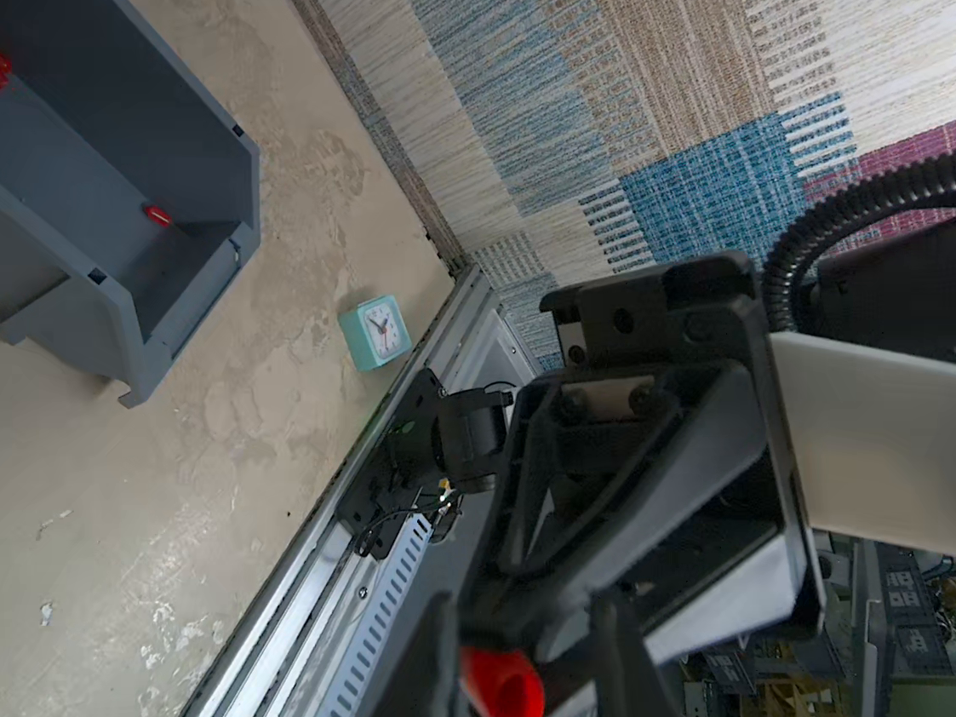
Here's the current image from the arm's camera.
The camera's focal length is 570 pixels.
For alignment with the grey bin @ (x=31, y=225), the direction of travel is left.
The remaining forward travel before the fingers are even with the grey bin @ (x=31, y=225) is 7.9 in.
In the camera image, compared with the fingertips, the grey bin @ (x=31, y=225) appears higher.
